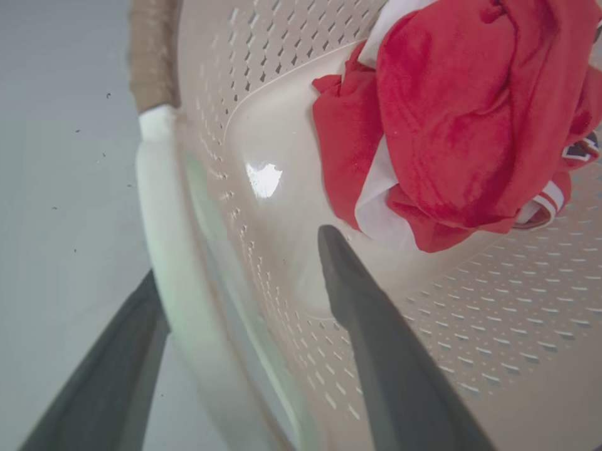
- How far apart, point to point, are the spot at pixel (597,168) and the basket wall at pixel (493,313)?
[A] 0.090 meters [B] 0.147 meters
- [B] 0.147 meters
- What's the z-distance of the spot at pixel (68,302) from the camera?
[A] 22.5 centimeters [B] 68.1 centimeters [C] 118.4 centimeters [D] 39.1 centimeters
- [A] 22.5 centimeters
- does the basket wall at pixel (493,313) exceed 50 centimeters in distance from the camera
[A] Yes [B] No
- [B] No
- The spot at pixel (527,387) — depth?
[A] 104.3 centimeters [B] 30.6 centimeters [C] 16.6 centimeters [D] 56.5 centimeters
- [C] 16.6 centimeters
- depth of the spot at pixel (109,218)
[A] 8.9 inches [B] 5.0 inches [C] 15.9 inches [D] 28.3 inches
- [A] 8.9 inches
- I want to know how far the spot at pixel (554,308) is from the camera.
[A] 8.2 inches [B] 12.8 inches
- [A] 8.2 inches
